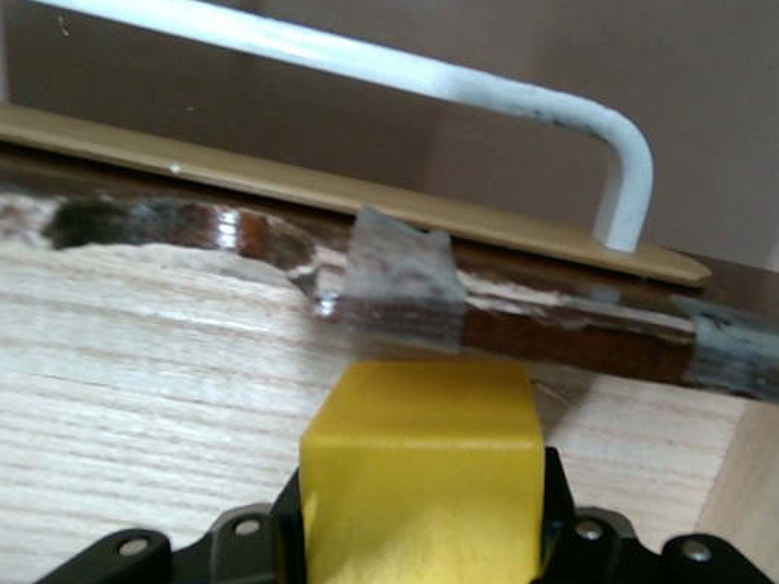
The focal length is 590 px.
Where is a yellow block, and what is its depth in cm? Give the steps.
Position in the image: (422, 451)
Opposite edges: (303, 493), (542, 493)
Apparent span = 542 − 303 = 239 px
Physical span ≈ 4.9 cm
Distance from the camera = focal length × physical span / apparent span = 590 × 4.9 / 239 = 12.1 cm
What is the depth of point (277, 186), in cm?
11.2
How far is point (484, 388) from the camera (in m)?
0.148
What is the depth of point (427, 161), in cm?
26.9
